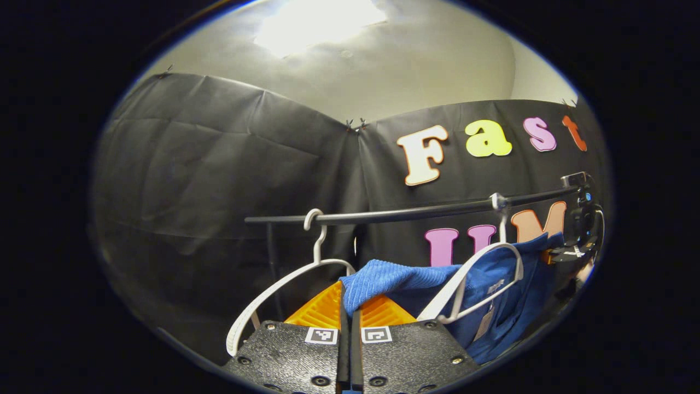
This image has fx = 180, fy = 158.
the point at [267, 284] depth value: 39.8 centimeters
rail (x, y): [404, 213]
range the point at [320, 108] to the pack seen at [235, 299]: not in frame
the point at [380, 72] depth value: 105.9 centimeters
